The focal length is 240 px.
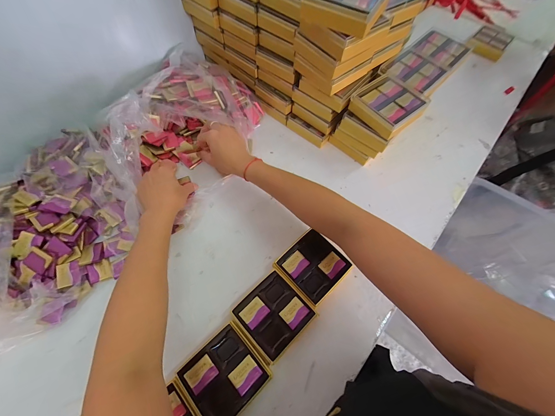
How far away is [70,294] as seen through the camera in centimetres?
37.7

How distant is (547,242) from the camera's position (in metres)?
0.61

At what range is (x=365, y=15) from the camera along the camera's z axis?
1.023 ft

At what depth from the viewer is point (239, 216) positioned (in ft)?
1.56

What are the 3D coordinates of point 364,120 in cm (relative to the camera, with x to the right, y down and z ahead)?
(15.9, -16.0, 44.6)

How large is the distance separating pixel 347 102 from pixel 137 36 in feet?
1.49

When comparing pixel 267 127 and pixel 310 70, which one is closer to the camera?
pixel 310 70

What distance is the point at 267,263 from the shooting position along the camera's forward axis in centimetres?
43.8

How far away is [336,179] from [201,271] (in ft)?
1.06

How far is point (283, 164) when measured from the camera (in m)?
0.53

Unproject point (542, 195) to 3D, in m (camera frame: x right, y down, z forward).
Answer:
(0.783, -0.036, 0.717)

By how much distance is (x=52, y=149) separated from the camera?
1.505 feet

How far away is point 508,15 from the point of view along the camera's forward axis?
2.818 feet

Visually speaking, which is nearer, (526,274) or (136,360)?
(136,360)

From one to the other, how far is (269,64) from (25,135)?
487 millimetres

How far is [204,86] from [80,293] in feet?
1.54

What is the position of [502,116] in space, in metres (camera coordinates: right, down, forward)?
(0.560, -0.228, 0.606)

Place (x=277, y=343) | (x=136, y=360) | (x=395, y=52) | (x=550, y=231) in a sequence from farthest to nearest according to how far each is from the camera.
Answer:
1. (x=550, y=231)
2. (x=395, y=52)
3. (x=277, y=343)
4. (x=136, y=360)

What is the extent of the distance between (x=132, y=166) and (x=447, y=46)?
660mm

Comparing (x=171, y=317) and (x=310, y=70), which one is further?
(x=310, y=70)

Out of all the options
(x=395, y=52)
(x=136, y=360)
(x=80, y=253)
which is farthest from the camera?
(x=395, y=52)

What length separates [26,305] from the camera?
37.9 cm

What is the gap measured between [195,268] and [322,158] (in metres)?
0.34
